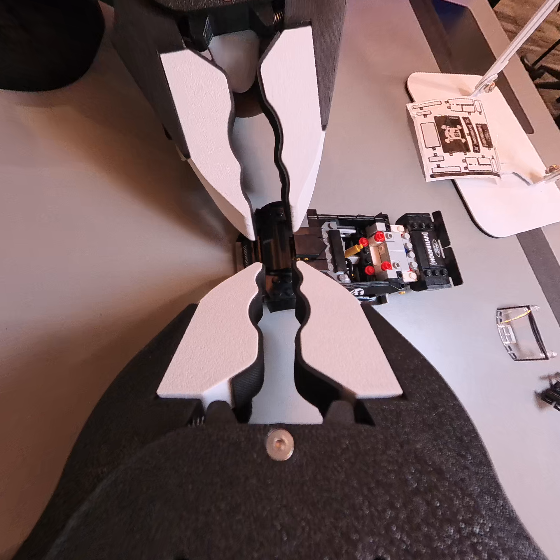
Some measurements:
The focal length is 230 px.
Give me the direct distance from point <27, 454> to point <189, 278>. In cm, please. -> 12 centimeters
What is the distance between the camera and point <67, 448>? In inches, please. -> 5 inches
